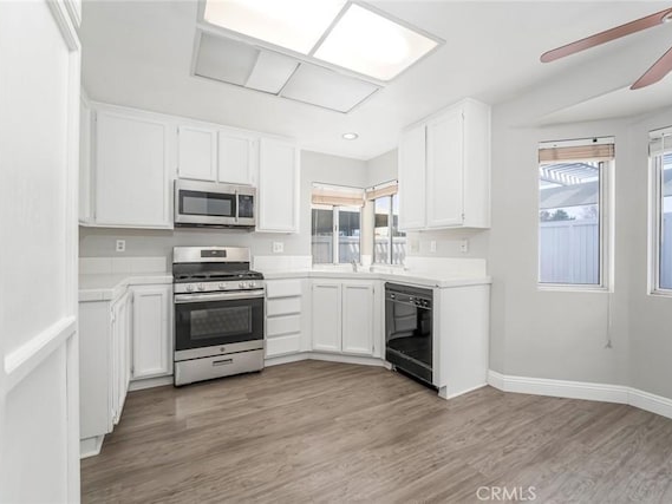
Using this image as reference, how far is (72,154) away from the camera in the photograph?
105 centimetres

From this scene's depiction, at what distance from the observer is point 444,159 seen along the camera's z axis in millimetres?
2883

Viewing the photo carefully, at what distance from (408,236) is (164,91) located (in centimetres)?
273

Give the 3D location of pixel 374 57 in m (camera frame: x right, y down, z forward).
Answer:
(0.27, -1.31, 2.22)

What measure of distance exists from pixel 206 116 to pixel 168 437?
2594 millimetres

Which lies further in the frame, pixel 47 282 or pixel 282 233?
pixel 282 233

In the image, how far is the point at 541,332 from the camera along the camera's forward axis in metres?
2.64

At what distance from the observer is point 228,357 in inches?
116

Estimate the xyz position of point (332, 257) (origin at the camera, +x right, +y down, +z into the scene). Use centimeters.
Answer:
(-4, 8, 444)

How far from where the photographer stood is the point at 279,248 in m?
3.86

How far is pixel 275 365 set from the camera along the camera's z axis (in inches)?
130

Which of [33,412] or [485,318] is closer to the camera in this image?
[33,412]

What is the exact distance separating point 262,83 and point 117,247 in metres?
2.02

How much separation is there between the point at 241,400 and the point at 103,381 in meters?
0.97

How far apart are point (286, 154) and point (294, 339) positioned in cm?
196

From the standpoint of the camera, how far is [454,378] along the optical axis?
2614mm

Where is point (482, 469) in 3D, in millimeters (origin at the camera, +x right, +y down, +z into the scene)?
(773, 1143, 1721)

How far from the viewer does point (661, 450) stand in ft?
6.10

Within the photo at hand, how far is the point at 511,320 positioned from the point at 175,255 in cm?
309

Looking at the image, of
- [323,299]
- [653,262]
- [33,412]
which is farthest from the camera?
[323,299]

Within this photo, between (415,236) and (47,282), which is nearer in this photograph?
(47,282)

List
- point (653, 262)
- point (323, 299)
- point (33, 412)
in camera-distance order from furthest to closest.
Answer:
point (323, 299) > point (653, 262) > point (33, 412)

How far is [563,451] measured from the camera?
1862 mm
